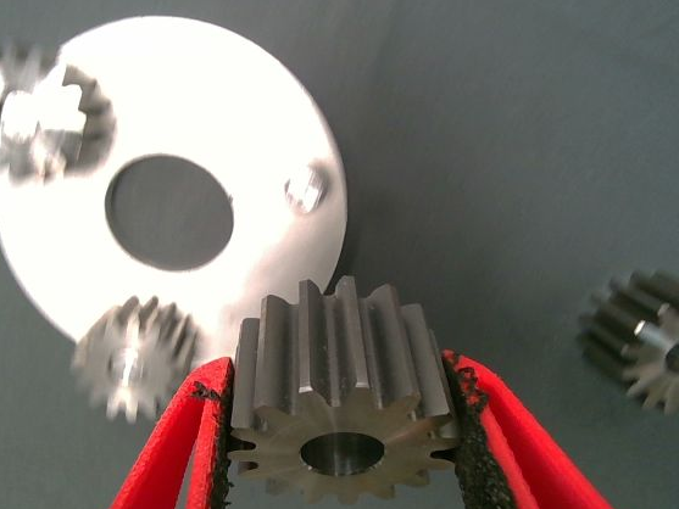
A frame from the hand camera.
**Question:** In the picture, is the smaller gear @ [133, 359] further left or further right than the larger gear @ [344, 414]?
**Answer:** left

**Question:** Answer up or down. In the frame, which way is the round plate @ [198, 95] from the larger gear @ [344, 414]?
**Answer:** up

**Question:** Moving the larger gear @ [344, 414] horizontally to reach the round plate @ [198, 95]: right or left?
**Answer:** left

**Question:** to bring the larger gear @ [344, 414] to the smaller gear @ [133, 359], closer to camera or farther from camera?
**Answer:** farther

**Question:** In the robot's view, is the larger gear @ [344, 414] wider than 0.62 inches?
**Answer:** yes

